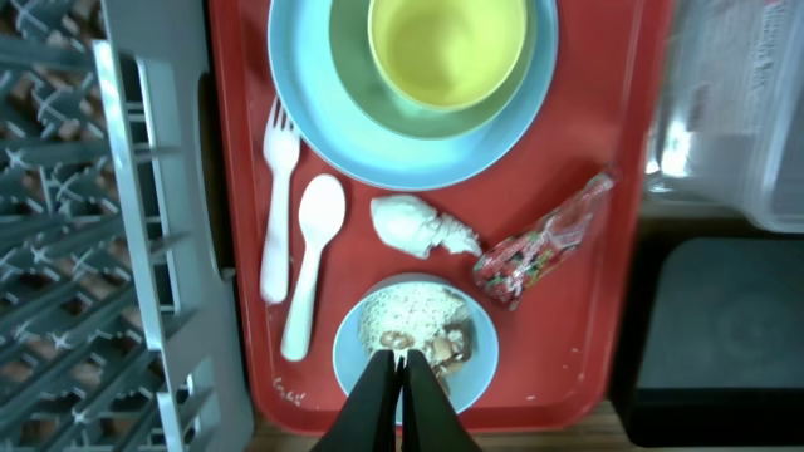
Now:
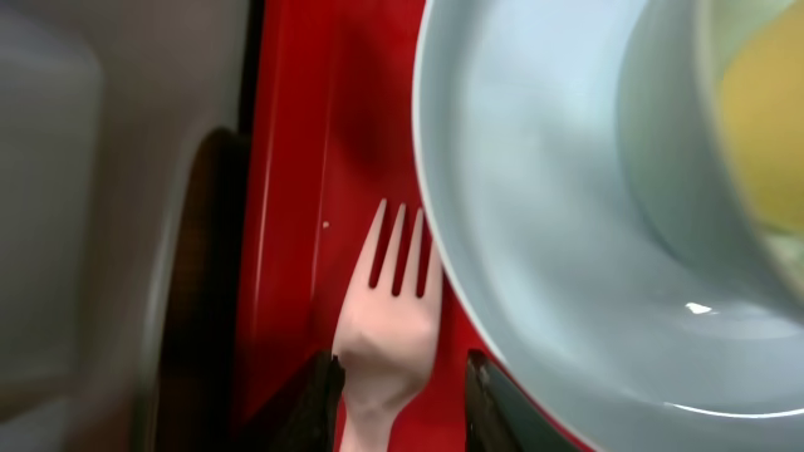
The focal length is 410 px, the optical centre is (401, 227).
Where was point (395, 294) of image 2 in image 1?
[281, 128]
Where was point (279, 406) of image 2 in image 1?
on the gripper
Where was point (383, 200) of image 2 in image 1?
[272, 91]
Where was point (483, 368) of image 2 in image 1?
on the gripper
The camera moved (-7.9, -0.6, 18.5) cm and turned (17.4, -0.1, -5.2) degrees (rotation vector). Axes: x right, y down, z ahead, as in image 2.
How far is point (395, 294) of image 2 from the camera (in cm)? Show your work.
In image 1: (281, 128)
Lens distortion: small
Corrected for the turn = (281, 128) rotated by (-17.4, 0.1, 5.2) degrees = (289, 244)
Disparity in x = 289 − 395 = -106 px
Pixels from centre = 289 − 401 = -112 px
Depth = (focal length × move right − pixels from centre × move ahead) ÷ disparity = (410 × (-7.9) − (-112) × 18.5) ÷ (-106) = (-3239 − (-2072)) ÷ (-106) = -1167 ÷ (-106) = 11.0 cm
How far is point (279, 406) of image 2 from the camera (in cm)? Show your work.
In image 1: it moves with the camera, so can't triangulate
Depth by eye ≈ 6.7 cm
